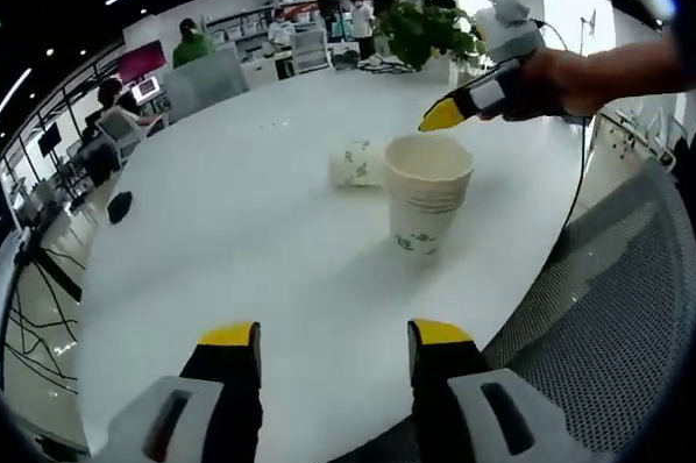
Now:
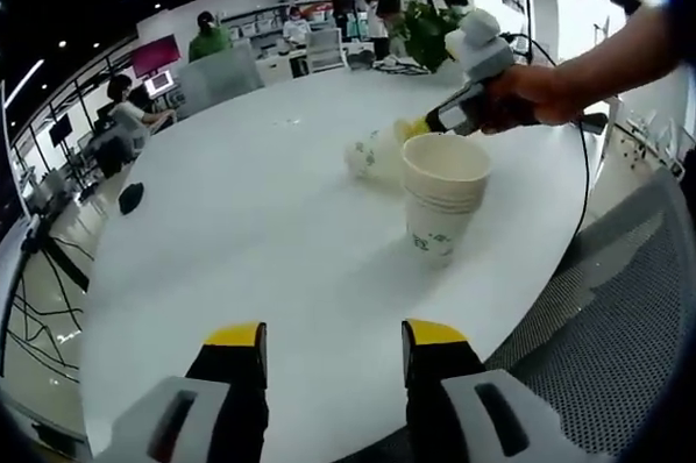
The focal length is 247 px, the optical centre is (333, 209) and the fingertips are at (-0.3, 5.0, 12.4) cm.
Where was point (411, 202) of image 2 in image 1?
[393, 205]
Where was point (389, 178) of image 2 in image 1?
[374, 184]
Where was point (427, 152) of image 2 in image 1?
[407, 154]
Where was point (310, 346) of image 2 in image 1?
[301, 346]
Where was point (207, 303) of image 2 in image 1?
[199, 305]
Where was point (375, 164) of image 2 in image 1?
[366, 175]
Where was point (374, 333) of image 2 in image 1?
[363, 334]
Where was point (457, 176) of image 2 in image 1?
[438, 175]
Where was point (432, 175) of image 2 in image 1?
[413, 176]
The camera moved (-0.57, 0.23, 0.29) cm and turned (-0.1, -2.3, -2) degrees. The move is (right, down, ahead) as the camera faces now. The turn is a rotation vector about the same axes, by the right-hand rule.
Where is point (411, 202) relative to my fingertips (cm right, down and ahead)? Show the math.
In image 1: (393, 205)
Lens distortion: small
Corrected for the turn = (393, 205) rotated by (0.1, 2.3, 2) degrees = (404, 207)
Disparity in x = 404 − 411 = -7 px, too small to triangulate
Depth ≈ 19.4 cm
Right of the camera ≈ 6.3 cm
Down from the camera ≈ -0.5 cm
Offset = (right, down, depth) − fingertips = (6.3, -0.5, 19.4) − (-0.3, 5.0, 12.4) = (6.6, -5.5, 7.0) cm
Would closing now pinch that exact spot? no
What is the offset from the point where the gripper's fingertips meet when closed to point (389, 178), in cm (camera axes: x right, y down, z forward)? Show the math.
In image 1: (374, 184)
Lens distortion: small
Corrected for the turn = (374, 184) rotated by (0.1, 2.3, 2) degrees = (385, 185)
Disparity in y = 185 − 178 = 7 px, too small to triangulate
Depth ≈ 30.3 cm
Right of the camera ≈ 7.0 cm
Down from the camera ≈ -3.9 cm
Offset = (right, down, depth) − fingertips = (7.0, -3.9, 30.3) − (-0.3, 5.0, 12.4) = (7.3, -8.9, 17.9) cm
Would closing now pinch that exact spot? no
